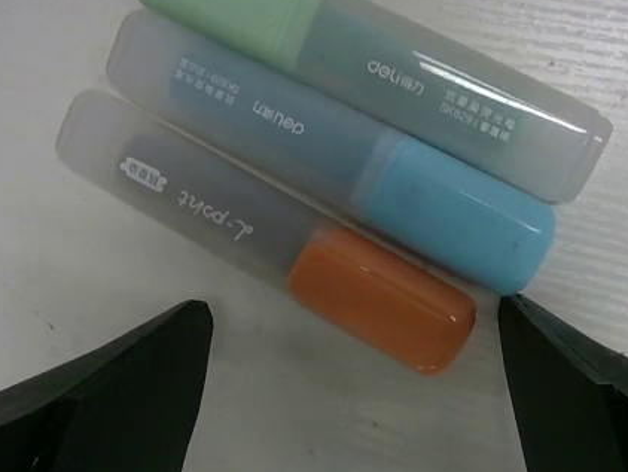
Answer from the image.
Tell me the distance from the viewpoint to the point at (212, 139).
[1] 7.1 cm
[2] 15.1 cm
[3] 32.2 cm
[2] 15.1 cm
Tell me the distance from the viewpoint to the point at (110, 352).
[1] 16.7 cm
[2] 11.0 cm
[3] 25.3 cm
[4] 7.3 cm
[2] 11.0 cm
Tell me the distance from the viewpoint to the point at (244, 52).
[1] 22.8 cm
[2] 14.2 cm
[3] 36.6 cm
[2] 14.2 cm
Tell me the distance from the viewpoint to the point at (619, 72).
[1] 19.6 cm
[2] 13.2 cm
[2] 13.2 cm
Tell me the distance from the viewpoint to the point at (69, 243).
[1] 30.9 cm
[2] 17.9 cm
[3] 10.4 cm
[2] 17.9 cm
